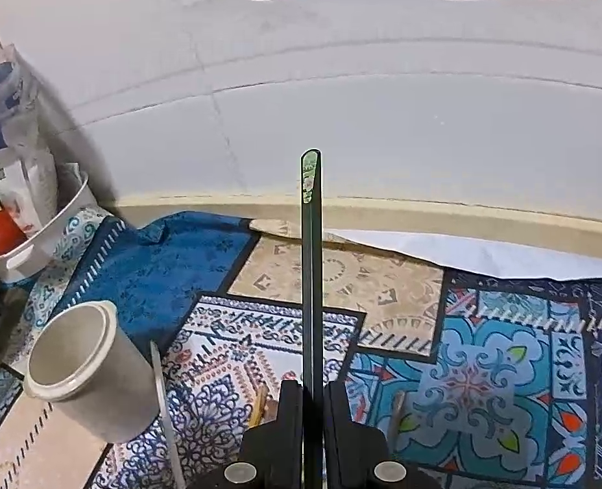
In camera coordinates, pixel 209,6 has a depth of 31.7 cm.
The direct distance between pixel 365,233 and the cup located at 82,378 works out to 28.2 cm.
The segment joining pixel 22,425 and pixel 216,112 has a length of 39.4 cm.
